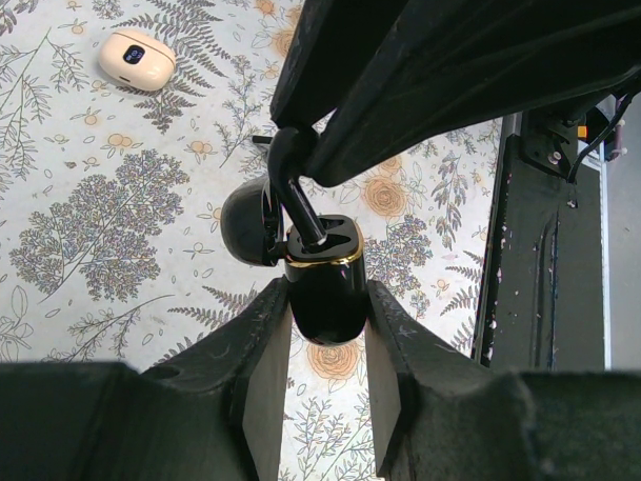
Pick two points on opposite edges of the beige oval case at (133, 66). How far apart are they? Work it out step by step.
Actual size ≈ 4.3 cm
Edges: (125, 84), (149, 37)
Size in pixels = √((149 - 125)² + (84 - 37)²) = 53 px
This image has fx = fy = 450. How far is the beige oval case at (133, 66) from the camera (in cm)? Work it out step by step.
Depth = focal length × actual size / size in pixels = 450 × 4.3 / 53 = 36.5 cm
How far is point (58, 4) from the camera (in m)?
0.370
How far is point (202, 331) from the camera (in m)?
0.309
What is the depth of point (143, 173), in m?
0.339
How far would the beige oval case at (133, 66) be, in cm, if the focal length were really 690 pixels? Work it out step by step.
Depth = focal length × actual size / size in pixels = 690 × 4.3 / 53 = 56.0 cm
